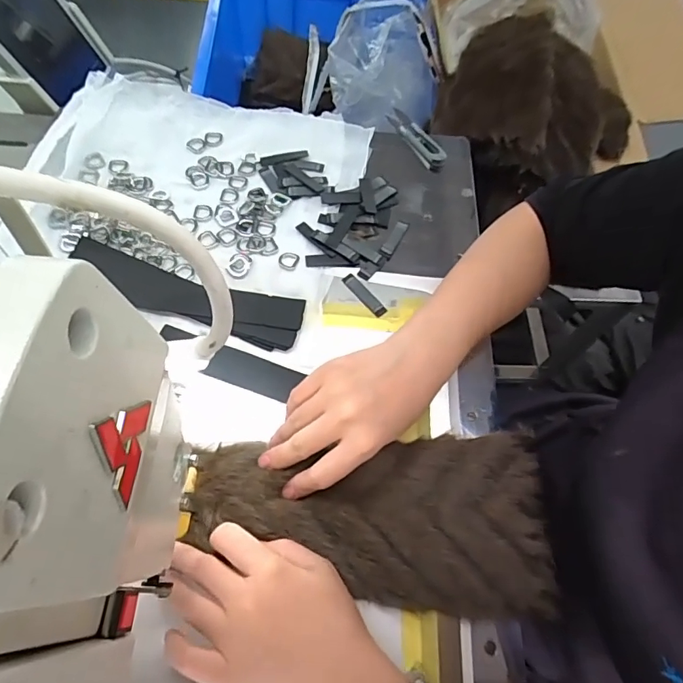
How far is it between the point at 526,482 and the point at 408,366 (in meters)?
0.132

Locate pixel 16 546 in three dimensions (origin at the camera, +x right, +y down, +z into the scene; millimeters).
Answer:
(-80, 50, 118)

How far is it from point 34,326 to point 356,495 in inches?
9.95

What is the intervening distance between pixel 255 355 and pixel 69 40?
0.546 meters

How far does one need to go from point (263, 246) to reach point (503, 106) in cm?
33.4

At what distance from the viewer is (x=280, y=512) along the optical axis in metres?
0.338

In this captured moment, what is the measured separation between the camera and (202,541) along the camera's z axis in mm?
325

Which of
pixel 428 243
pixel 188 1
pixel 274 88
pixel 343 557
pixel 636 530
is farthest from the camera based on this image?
pixel 188 1

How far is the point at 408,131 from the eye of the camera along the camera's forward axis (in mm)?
538

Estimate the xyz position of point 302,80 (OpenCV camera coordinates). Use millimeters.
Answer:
(-69, -462, 854)

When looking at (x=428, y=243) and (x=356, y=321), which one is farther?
(x=428, y=243)

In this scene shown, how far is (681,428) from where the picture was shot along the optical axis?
0.267m

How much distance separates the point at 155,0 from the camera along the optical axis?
217.8 centimetres

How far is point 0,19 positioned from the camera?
23.73 inches

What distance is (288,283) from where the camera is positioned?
0.433 meters

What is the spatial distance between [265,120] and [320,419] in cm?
36.8

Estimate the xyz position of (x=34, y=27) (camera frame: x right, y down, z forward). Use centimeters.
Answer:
(-39.1, -40.0, 61.5)

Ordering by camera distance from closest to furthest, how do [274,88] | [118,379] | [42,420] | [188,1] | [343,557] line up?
[42,420], [118,379], [343,557], [274,88], [188,1]

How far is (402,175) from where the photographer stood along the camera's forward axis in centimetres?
51.5

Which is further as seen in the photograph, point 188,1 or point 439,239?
point 188,1

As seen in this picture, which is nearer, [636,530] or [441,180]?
[636,530]

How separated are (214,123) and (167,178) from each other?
0.296ft

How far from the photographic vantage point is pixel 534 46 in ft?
1.906
